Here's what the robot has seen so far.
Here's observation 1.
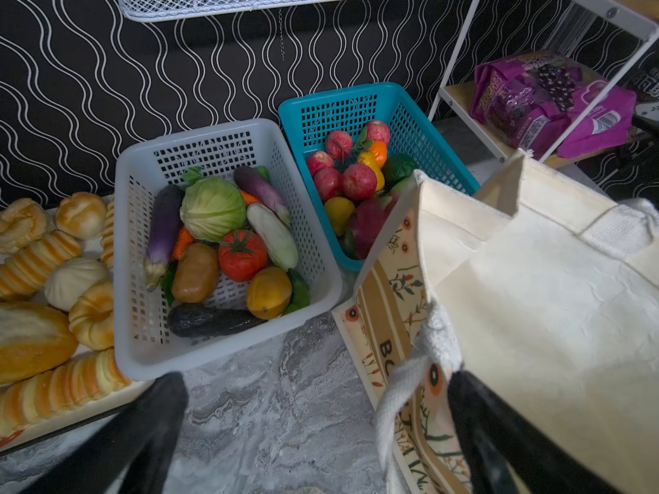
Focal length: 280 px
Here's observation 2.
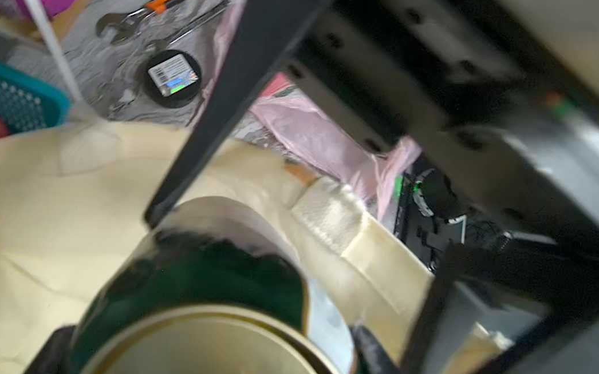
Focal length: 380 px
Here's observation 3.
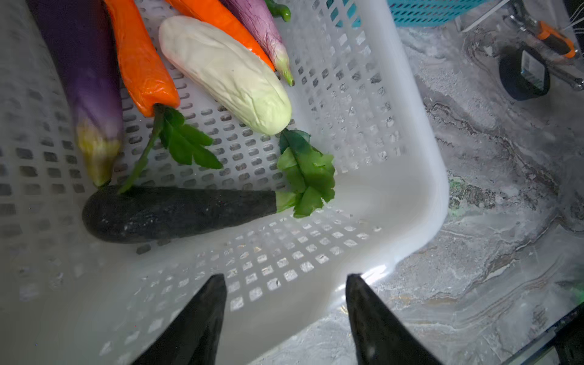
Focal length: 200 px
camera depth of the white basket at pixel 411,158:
14.6cm.
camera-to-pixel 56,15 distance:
13.7cm.
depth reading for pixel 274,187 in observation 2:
25.4cm.
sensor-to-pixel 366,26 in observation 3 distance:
14.8cm.
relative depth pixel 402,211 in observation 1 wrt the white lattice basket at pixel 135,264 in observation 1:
-14.7cm.
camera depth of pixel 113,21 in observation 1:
33.5cm.
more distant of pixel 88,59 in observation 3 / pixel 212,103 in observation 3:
Pixel 212,103 in observation 3.
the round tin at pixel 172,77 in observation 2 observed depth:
49.8cm.
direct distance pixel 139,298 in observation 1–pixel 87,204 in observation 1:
21.9cm.
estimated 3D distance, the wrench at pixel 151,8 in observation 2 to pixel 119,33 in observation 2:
6.3cm.
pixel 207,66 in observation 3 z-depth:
16.8cm.
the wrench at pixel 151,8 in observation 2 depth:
53.3cm.
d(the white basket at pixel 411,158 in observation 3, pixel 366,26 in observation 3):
9.5cm.
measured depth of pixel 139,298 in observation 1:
34.4cm.
